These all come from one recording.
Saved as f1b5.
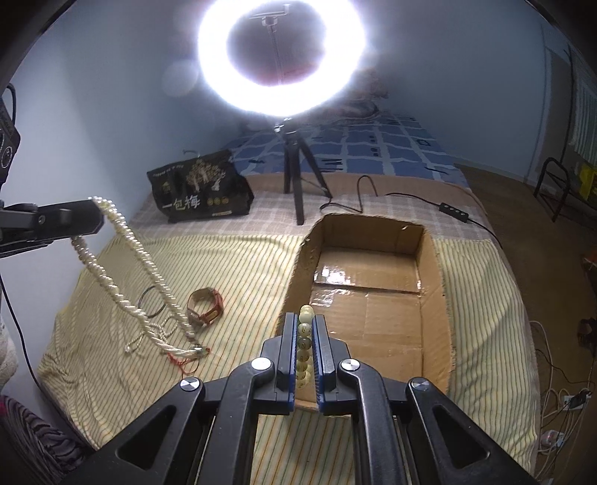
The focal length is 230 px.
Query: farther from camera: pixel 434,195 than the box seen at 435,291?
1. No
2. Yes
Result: 2
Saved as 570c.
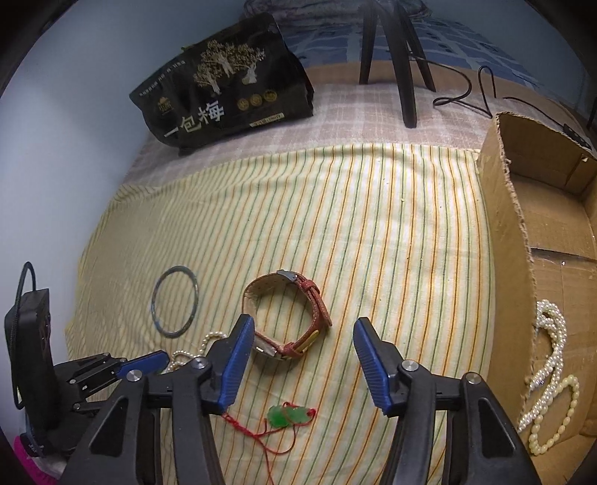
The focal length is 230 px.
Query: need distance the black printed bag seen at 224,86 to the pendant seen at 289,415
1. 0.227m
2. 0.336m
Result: 2
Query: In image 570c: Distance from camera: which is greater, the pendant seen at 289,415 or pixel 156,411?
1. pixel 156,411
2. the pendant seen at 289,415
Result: 2
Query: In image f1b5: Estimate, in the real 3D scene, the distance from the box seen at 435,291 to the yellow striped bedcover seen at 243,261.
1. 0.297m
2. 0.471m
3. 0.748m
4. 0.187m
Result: 1
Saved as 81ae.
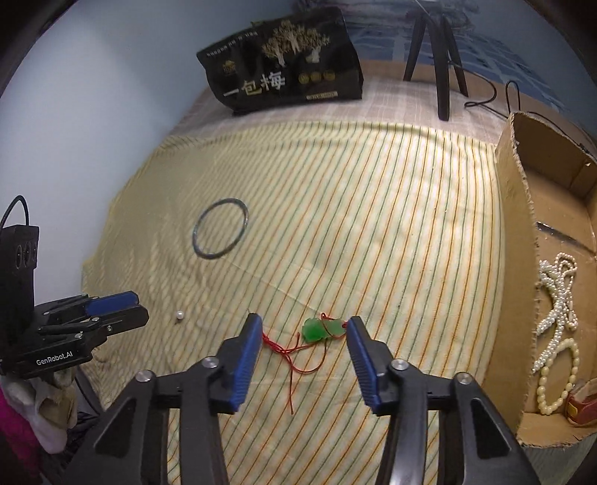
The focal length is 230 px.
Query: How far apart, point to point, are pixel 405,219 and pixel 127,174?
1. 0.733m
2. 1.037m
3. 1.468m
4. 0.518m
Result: 4
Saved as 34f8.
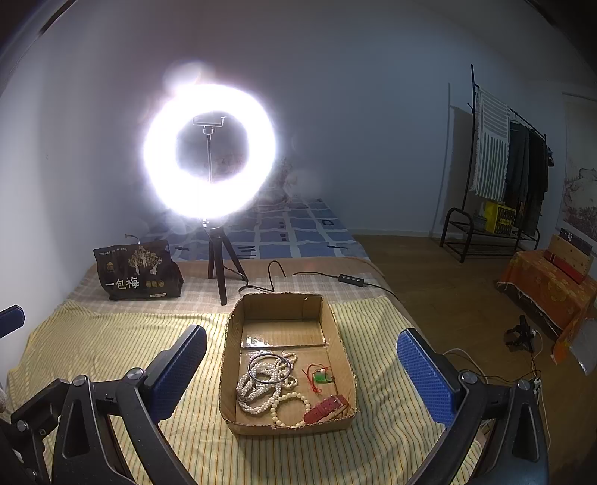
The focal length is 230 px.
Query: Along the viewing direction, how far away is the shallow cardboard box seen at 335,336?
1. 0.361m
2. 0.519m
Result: 1
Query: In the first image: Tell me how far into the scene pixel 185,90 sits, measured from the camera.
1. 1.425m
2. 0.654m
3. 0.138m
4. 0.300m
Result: 2
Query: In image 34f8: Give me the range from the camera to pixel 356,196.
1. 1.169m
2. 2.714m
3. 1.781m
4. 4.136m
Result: 3
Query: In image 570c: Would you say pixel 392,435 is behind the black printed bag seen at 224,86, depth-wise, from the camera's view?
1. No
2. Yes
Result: 1
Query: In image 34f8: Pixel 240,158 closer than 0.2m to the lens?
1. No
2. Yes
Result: 1
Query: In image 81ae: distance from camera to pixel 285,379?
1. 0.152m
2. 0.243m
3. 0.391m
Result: 1
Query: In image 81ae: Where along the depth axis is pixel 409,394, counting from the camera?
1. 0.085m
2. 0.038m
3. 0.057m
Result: 3
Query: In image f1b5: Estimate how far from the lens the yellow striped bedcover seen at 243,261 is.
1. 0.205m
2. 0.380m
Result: 2
